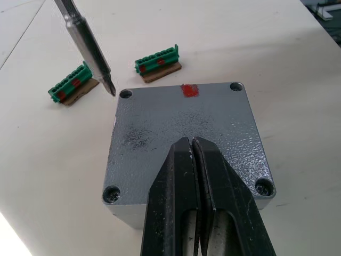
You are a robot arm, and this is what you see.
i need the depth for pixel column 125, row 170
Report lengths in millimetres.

98 millimetres

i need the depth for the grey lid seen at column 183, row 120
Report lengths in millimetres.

112 millimetres

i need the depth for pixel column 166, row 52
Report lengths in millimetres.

210 millimetres

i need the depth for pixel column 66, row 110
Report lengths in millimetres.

196 millimetres

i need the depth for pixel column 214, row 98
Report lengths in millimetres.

121 millimetres

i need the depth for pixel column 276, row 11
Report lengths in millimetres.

268 millimetres

